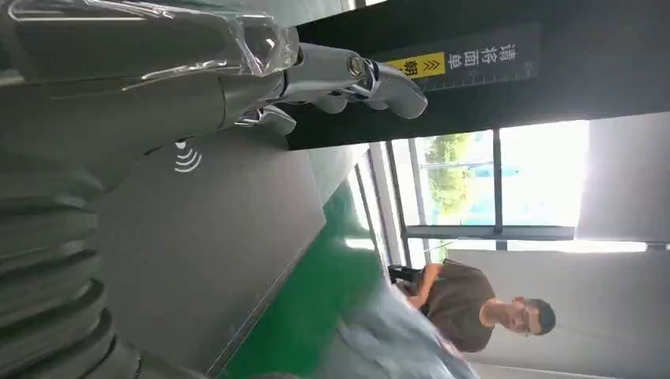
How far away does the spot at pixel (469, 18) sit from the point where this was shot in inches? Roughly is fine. 13 inches
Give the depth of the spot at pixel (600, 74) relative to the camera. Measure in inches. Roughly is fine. 12 inches
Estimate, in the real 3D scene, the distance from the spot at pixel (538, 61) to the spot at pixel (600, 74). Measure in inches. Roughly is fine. 2 inches
